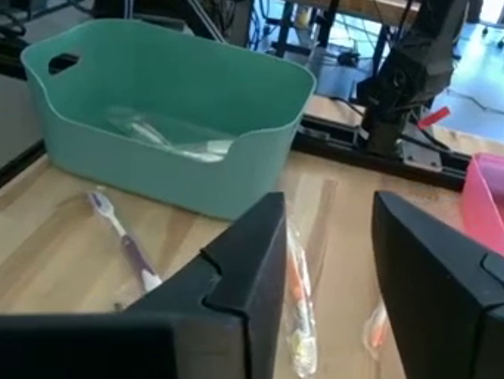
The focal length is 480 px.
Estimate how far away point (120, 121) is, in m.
0.583
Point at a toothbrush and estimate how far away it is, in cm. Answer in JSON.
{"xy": [134, 261], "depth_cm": 41.0}
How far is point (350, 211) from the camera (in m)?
0.535
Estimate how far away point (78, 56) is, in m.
0.548
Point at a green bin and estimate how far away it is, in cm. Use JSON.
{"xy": [189, 80], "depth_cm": 59.2}
